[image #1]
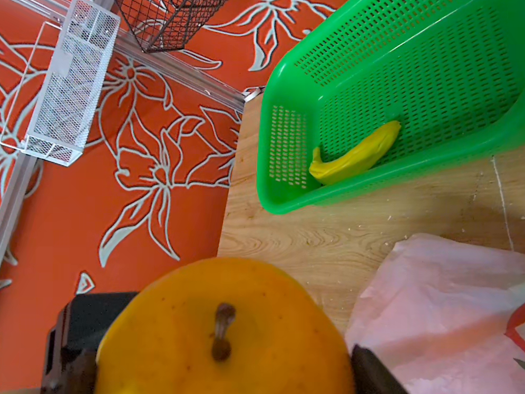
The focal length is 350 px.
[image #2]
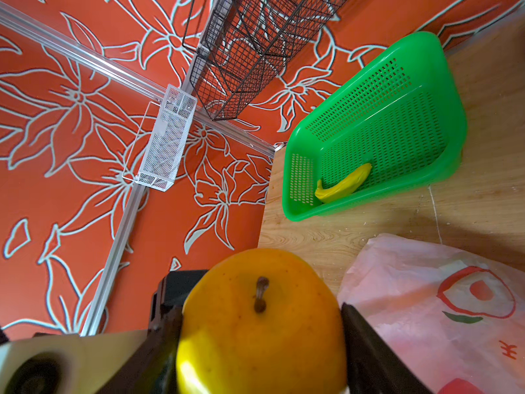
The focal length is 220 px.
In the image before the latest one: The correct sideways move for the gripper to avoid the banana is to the left.
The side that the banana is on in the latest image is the right.
